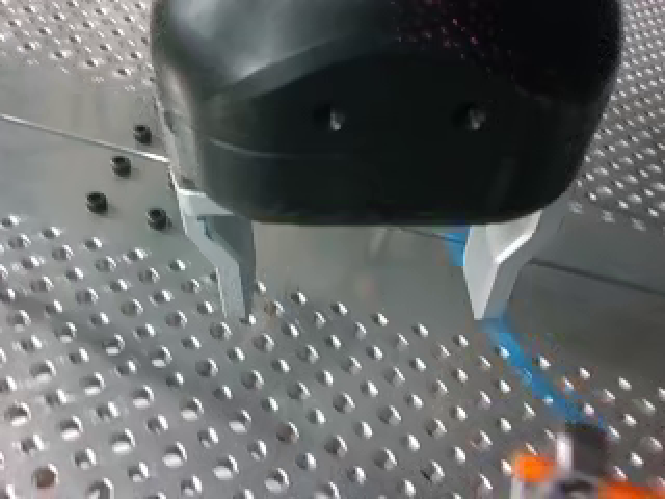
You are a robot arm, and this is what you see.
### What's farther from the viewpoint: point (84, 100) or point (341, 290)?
Point (84, 100).

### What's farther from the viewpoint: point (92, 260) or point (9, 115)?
Point (9, 115).

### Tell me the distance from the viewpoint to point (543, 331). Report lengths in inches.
12.8 in.

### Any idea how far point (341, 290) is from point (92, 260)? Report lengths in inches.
4.7 in.

